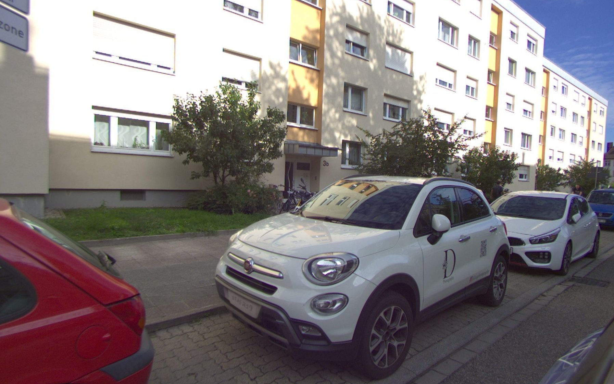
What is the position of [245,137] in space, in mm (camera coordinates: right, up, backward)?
(-2063, 1749, -11281)

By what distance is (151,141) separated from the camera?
1160 cm

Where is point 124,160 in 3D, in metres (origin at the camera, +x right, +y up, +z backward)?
(-5.96, 0.98, -10.92)

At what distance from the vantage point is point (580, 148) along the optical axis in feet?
160

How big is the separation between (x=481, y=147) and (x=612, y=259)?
64.1 feet

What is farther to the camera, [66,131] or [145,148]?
[145,148]

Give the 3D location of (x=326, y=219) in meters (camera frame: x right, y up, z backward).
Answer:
(0.19, -0.26, -3.34)

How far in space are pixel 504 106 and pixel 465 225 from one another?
28571 millimetres

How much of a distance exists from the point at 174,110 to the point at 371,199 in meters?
7.52

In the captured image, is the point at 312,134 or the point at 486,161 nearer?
the point at 312,134

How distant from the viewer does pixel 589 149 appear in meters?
52.8

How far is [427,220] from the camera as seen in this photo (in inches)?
126

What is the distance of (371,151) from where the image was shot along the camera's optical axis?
717 inches

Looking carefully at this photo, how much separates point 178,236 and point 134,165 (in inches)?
202

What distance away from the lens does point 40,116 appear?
7.55 metres

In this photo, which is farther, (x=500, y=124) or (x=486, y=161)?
(x=500, y=124)

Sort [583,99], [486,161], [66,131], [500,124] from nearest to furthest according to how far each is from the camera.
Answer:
[66,131]
[486,161]
[500,124]
[583,99]

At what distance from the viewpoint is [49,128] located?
938 centimetres

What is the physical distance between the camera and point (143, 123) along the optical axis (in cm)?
1175

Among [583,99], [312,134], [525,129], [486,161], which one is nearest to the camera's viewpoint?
[312,134]

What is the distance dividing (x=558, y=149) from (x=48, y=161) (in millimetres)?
51344

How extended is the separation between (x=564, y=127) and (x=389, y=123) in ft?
126

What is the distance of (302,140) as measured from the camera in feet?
51.7
